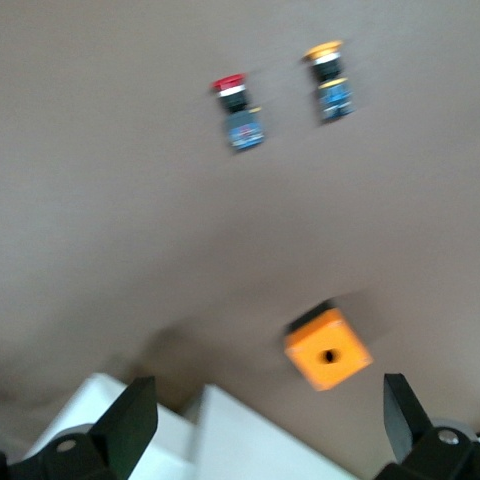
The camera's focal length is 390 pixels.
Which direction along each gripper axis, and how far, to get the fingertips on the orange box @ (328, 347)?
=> Right 2.2 in; down 4.3 in; forward 12.1 in
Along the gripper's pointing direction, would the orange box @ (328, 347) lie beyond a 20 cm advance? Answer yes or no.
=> Yes
